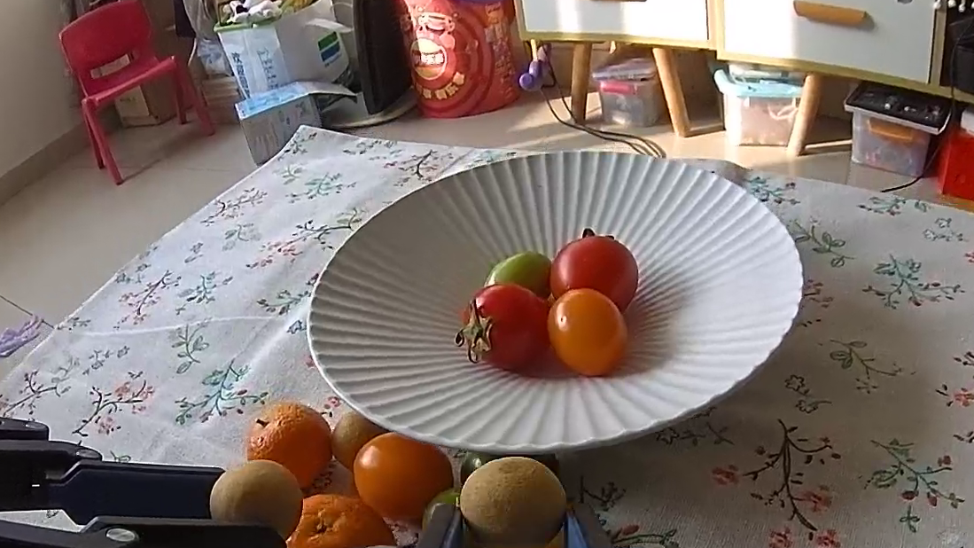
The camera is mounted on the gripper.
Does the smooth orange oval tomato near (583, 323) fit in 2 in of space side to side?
Yes.
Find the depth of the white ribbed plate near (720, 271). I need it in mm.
About 277 mm.
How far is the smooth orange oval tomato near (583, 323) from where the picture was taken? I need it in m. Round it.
About 0.25 m.
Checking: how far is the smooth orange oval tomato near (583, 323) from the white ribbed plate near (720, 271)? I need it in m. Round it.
About 0.07 m.
